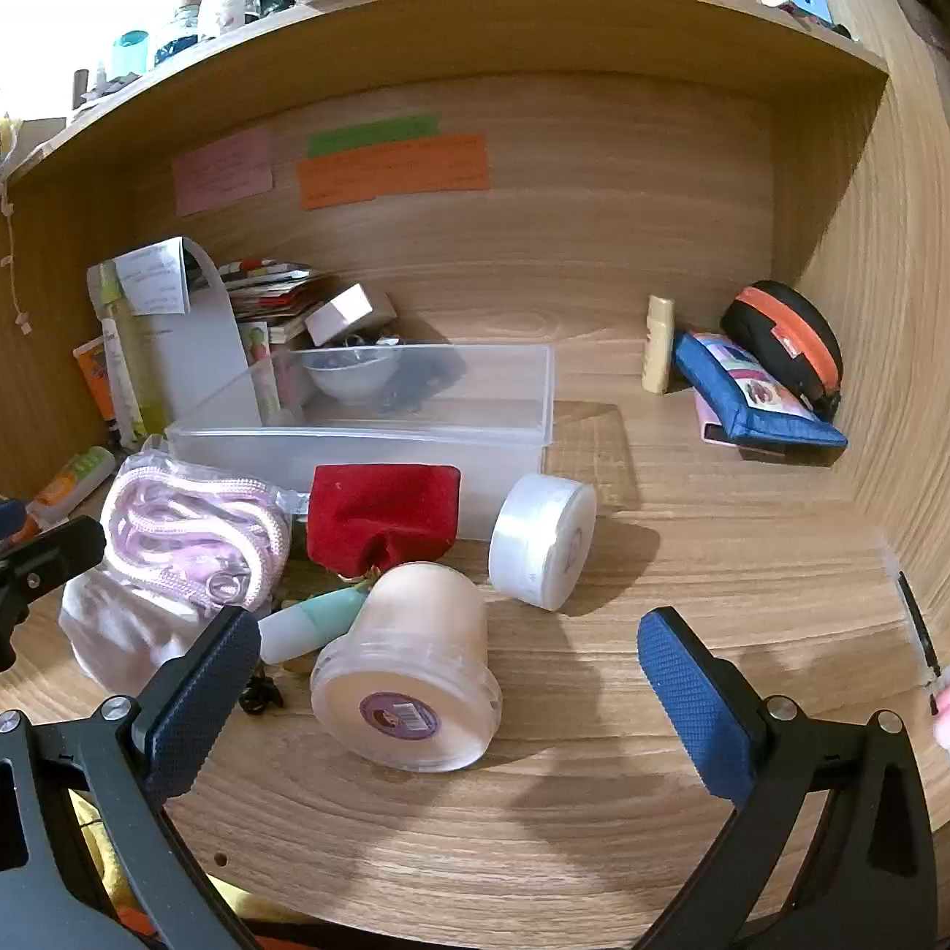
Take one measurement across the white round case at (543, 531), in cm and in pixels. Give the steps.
Physical size ≈ 6.0 cm
Edge pixels: (519, 600), (563, 478)
Size in pixels = sqrt((563 - 519)^2 + (600 - 478)^2) = 130 px
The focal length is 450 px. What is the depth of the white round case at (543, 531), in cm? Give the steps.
Depth = focal length * physical size / size in pixels = 450 * 6.0 / 130 = 20.8 cm
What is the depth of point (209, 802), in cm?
14.0
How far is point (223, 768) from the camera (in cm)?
15.5
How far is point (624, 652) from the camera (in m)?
0.195
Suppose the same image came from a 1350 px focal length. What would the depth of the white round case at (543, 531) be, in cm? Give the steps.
Depth = focal length * physical size / size in pixels = 1350 * 6.0 / 130 = 62.3 cm
